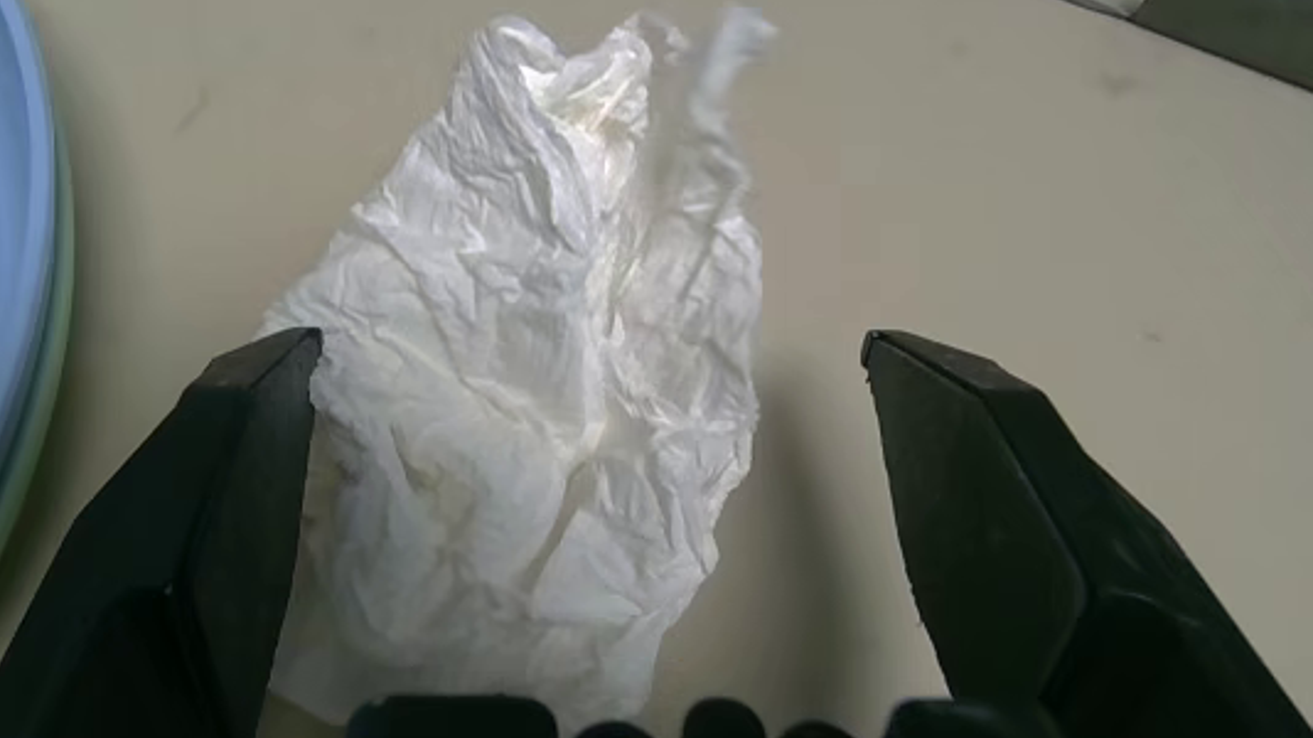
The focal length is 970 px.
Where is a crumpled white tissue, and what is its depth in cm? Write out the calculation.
Position in the image: (564, 380)
Endpoints: (322, 358), (752, 375)
Size in the image = √((752 − 322)² + (375 − 358)²) = 430 px
Actual size ≈ 5.5 cm
Distance = focal length × actual size / size in the image = 970 × 5.5 / 430 = 12.4 cm
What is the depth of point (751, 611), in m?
0.132
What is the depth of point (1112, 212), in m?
0.167
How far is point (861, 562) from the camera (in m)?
0.136
